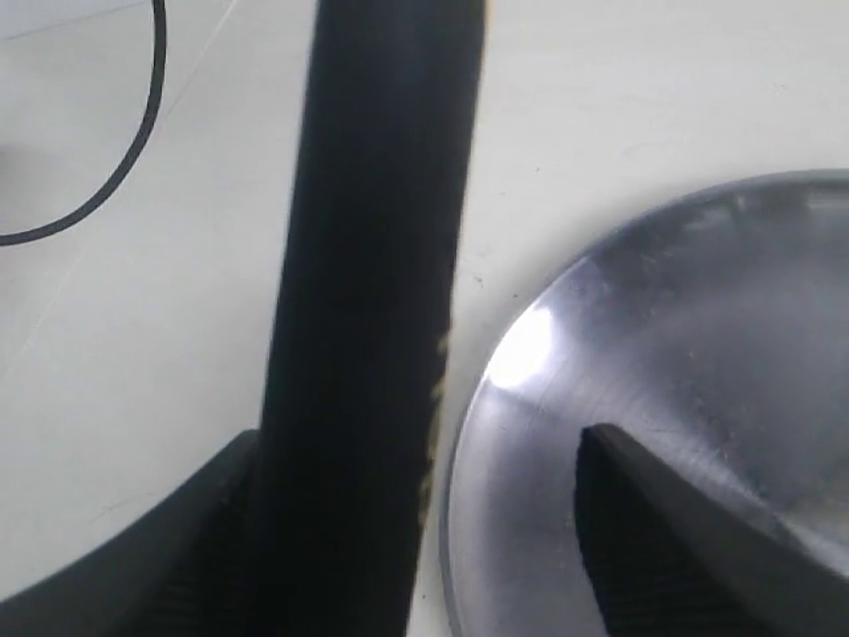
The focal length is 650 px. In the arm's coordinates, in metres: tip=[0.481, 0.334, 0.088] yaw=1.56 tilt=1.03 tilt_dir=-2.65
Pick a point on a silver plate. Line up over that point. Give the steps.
Silver plate: pixel (694, 332)
Where the gripper would land: (658, 550)
Gap right in the picture ≈ 0.024 m
Gap up in the picture ≈ 0.064 m
Picture right, in the arm's axes = (cos(yaw), sin(yaw)) = (cos(1.56), sin(1.56)) = (0.011, 1.000)
Picture up, in the arm's axes = (-sin(yaw), cos(yaw)) = (-1.000, 0.011)
Move = gap right · picture right + gap up · picture up = 0.024 · (0.011, 1.000) + 0.064 · (-1.000, 0.011) = (-0.064, 0.025) m
Goal = tip + move = (0.481, 0.334) + (-0.064, 0.025) = (0.417, 0.359) m
Length of the move = √((-0.064)² + 0.025²) = 0.069 m
Lined up before moving (within 0.02 m)? 0.069 ≥ 0.02, so no
